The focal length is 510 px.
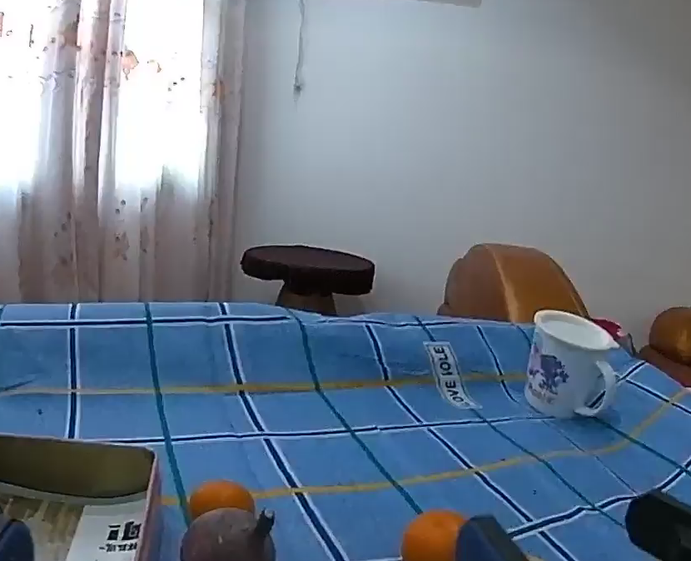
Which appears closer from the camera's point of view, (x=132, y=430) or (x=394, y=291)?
(x=132, y=430)

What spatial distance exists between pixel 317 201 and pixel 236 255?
1.721ft

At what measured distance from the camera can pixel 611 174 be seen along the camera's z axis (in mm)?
2461

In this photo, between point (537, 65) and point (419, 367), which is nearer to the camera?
point (419, 367)

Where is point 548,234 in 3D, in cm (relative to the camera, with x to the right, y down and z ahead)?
(108.1, -27.7, 255.9)

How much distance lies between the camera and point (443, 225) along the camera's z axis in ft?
8.637

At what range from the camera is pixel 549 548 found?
297 mm

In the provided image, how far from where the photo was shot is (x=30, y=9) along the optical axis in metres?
1.072

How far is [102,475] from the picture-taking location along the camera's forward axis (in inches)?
10.60

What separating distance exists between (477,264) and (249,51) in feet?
5.645

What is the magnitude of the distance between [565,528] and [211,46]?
236.6cm

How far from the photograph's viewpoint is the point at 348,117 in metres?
2.609

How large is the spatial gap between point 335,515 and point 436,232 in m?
2.421

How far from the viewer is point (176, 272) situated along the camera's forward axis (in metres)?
2.160

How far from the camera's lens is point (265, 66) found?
259.8 centimetres

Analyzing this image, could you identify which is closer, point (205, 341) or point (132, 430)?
point (132, 430)

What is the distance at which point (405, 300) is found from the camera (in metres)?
2.697

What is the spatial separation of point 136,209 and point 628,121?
250.8 centimetres

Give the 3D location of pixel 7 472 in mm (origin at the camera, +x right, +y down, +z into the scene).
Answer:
(-214, 118, 255)

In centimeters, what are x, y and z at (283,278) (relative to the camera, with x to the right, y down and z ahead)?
(-26.9, -0.9, 221.3)

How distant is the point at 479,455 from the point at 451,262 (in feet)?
7.523

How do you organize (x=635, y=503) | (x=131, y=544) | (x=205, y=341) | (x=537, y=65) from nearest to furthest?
1. (x=635, y=503)
2. (x=131, y=544)
3. (x=205, y=341)
4. (x=537, y=65)

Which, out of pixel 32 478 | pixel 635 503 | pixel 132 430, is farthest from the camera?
pixel 132 430
